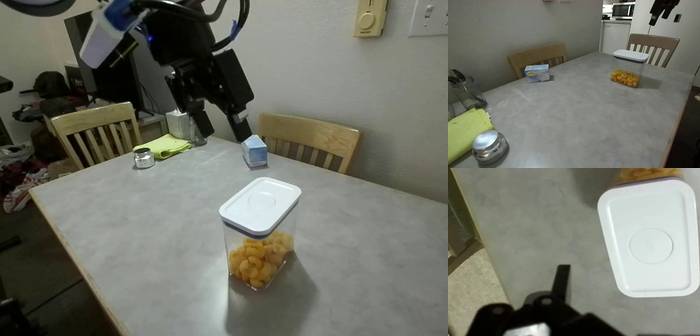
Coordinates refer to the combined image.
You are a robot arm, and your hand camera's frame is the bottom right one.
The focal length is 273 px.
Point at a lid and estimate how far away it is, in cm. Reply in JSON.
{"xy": [655, 277], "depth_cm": 34.8}
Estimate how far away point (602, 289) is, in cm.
61.2
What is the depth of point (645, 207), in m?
0.302
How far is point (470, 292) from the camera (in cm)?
184.3
